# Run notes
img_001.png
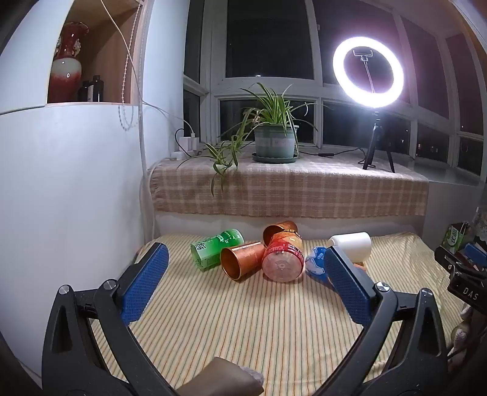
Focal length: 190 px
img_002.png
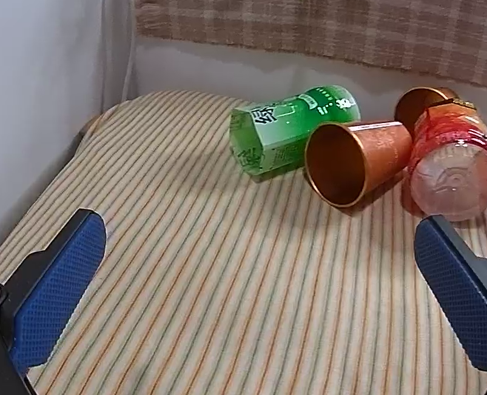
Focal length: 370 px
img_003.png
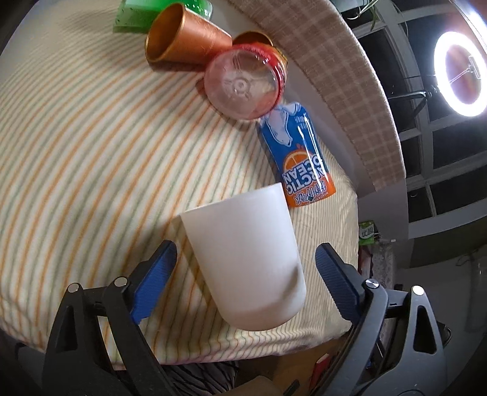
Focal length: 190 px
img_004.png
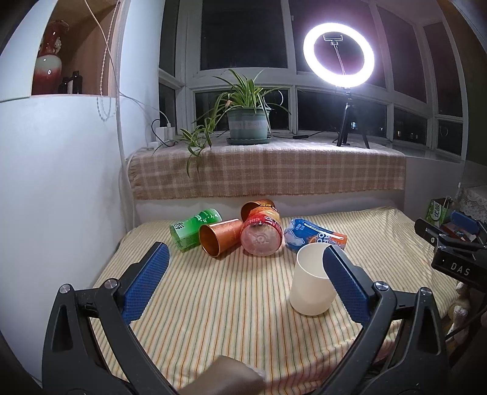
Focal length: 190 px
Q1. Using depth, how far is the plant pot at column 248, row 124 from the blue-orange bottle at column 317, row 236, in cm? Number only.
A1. 38.4

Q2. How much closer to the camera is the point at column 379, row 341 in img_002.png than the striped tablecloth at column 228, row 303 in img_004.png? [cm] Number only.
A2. 3.8

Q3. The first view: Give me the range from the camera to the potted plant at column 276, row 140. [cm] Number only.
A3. 53.8

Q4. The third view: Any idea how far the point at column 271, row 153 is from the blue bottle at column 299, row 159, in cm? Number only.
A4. 4.2

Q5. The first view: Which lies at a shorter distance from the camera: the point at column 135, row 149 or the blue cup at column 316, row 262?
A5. blue cup at column 316, row 262

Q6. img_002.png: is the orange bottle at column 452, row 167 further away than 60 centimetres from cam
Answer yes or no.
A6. no

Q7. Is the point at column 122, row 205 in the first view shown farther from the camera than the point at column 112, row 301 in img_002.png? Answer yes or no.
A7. yes

